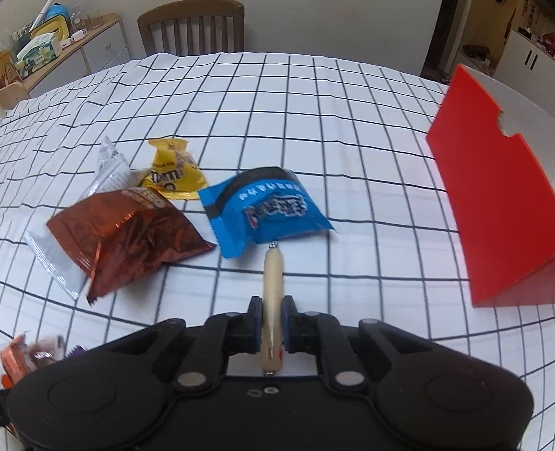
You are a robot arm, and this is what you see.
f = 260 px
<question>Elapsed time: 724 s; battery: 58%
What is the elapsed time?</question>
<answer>724 s</answer>
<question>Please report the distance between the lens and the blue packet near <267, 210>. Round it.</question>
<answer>17 cm</answer>
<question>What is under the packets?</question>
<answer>A white cloth with dark grid lines</answer>
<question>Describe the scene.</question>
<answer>A black gripper reaches over a table covered with a white cloth with a dark grid pattern. Several crinkled packets, including brown, blue and yellow ones, lie on the left and in the middle, and a red box stands on the right. A wooden chair back and some cabinets are visible behind the table.</answer>
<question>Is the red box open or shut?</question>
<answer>Open</answer>
